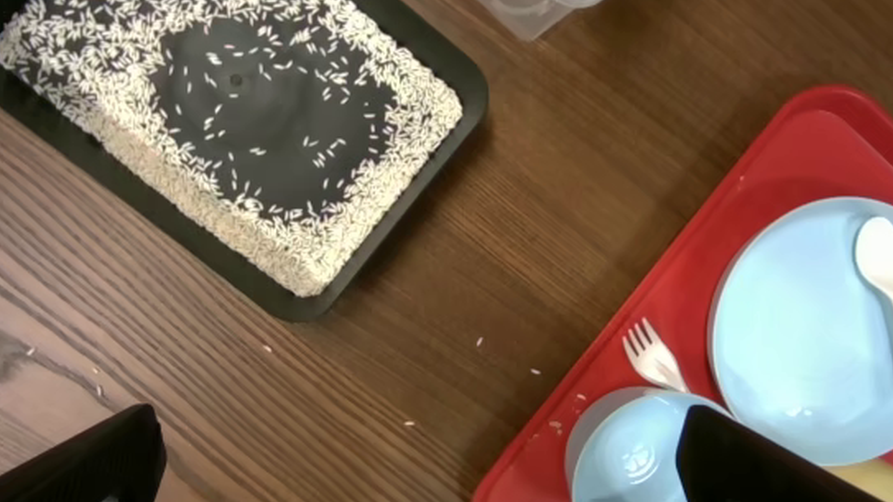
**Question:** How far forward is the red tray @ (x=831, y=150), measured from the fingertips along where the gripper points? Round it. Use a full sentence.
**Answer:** The remaining forward travel before the fingers are even with the red tray is 29 cm.

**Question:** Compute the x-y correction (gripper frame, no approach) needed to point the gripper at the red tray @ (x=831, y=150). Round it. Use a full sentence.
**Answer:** To line the gripper up with the red tray @ (x=831, y=150) in its own frame, it should move 29 cm to the right and 3 cm down.

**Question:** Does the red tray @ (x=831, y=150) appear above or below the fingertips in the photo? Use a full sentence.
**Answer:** The red tray @ (x=831, y=150) appears above the fingertips in the photo.

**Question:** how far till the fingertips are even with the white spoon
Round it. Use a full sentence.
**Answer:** The remaining forward travel before the fingers are even with the white spoon is 25 cm.

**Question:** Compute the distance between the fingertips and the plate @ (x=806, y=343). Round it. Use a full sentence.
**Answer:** Right now, the plate @ (x=806, y=343) is 39 cm from the gripper tips.

